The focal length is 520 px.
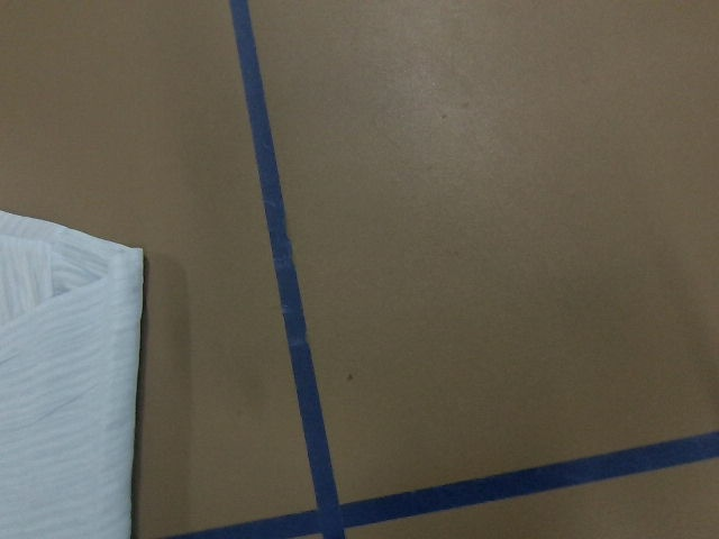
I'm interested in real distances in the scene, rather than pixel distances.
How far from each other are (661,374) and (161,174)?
0.252 metres

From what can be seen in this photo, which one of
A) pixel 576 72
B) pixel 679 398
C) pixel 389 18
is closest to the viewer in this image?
pixel 679 398

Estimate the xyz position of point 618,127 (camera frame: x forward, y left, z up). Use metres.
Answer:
(0.236, -0.117, 0.064)

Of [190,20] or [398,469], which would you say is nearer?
[398,469]

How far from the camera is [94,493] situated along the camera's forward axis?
0.231 m

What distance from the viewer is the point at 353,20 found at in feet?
0.876

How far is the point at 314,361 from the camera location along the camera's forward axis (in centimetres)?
24.0

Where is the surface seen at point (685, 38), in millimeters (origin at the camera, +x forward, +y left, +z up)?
(238, -150, 106)

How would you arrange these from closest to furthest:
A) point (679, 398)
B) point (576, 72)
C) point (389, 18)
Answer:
point (679, 398) → point (576, 72) → point (389, 18)

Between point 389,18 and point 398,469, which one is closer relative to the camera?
point 398,469

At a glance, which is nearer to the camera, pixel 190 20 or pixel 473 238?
pixel 473 238

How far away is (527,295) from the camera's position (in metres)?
0.230

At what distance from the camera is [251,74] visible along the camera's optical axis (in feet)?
0.889

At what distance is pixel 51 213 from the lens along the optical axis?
27.6cm

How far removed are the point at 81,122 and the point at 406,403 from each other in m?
0.228

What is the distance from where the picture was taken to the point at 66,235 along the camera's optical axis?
270 millimetres

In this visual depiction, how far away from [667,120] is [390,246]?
0.137m

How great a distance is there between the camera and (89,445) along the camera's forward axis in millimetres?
237

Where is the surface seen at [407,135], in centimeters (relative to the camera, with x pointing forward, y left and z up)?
(25.1, -2.2, 6.4)

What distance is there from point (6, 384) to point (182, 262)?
0.357 feet

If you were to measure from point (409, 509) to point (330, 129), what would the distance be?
179 millimetres

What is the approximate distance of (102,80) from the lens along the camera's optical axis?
0.286 m

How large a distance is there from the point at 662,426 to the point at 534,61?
17.2 centimetres
